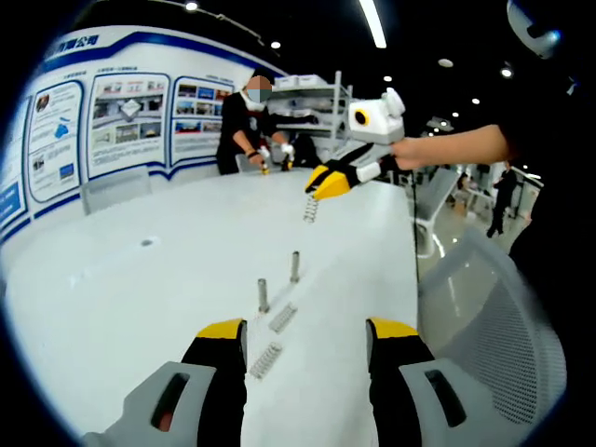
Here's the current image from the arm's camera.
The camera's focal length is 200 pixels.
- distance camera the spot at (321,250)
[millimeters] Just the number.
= 458
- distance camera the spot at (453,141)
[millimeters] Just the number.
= 238
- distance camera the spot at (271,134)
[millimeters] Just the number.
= 1602
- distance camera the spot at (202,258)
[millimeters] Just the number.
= 375
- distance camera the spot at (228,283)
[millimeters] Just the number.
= 319
